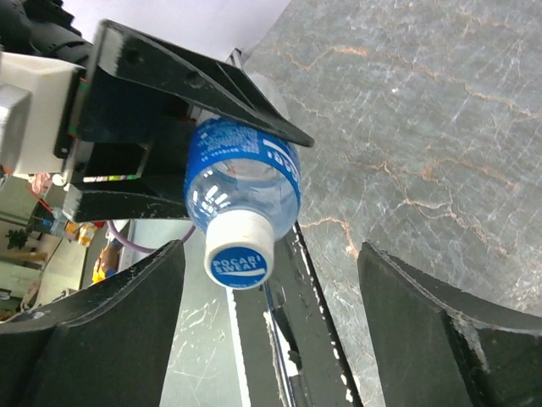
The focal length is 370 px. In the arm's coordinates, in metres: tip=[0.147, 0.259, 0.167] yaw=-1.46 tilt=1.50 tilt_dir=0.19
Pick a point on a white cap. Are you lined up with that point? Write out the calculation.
White cap: pixel (240, 232)
Spot straight below the gripper: (271, 245)
Gap right in the picture ≈ -0.006 m
Gap up in the picture ≈ 0.005 m
Picture right, in the arm's axes = (cos(yaw), sin(yaw)) = (cos(-1.46), sin(-1.46)) = (0.111, -0.994)
Picture up, in the arm's axes = (-sin(yaw), cos(yaw)) = (0.994, 0.111)
Move = gap right × picture right + gap up × picture up = -0.006 × (0.111, -0.994) + 0.005 × (0.994, 0.111) = (0.004, 0.007) m
New position = tip + move = (0.147, 0.259) + (0.004, 0.007) = (0.151, 0.266) m
Length of the move = √(0.004² + 0.007²) = 0.008 m
Lined up (within 0.02 m)? 0.008 < 0.02, so yes
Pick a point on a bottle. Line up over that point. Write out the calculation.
Bottle: pixel (243, 164)
Spot straight below the gripper: (271, 245)
Gap right in the picture ≈ -0.012 m
Gap up in the picture ≈ 0.045 m
Picture right, in the arm's axes = (cos(yaw), sin(yaw)) = (cos(-1.46), sin(-1.46)) = (0.111, -0.994)
Picture up, in the arm's axes = (-sin(yaw), cos(yaw)) = (0.994, 0.111)
Move = gap right × picture right + gap up × picture up = -0.012 × (0.111, -0.994) + 0.045 × (0.994, 0.111) = (0.043, 0.017) m
New position = tip + move = (0.147, 0.259) + (0.043, 0.017) = (0.190, 0.276) m
Length of the move = √(0.043² + 0.017²) = 0.046 m
Already lined up (within 0.02 m)? 0.046 ≥ 0.02, so no
